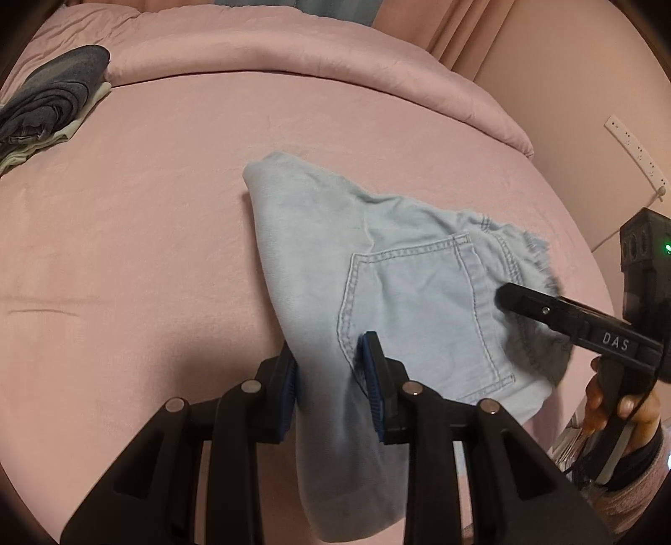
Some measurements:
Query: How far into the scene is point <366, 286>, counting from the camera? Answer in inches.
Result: 5.8 in.
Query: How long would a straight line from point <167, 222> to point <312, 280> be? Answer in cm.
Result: 12.0 cm.
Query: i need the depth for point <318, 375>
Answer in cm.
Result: 10.7 cm.
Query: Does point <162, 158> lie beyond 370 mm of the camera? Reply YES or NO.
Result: NO.
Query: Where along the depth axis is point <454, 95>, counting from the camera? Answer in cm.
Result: 47.2 cm.
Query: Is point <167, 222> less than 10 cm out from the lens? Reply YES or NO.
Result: NO.
